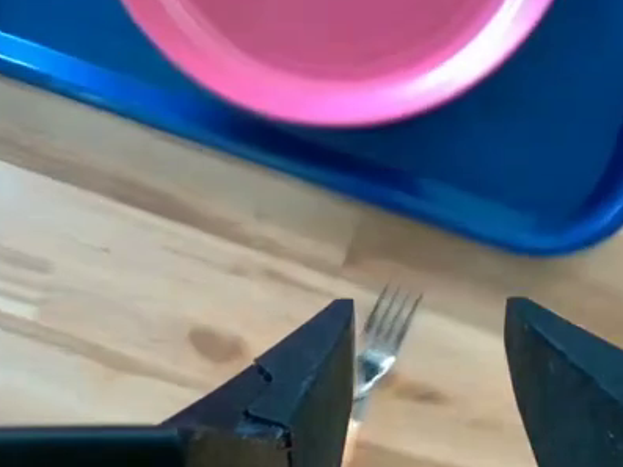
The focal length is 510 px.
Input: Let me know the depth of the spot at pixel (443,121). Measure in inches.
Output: It's 11.5 inches away.
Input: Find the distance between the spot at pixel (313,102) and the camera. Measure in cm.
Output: About 27.3 centimeters from the camera.
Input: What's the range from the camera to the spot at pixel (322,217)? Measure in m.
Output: The spot at pixel (322,217) sits about 0.309 meters away.
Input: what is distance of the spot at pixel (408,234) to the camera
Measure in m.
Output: 0.303 meters or so.
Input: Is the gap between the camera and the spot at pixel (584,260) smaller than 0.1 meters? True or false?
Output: false
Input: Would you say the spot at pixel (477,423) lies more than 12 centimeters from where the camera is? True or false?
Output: true
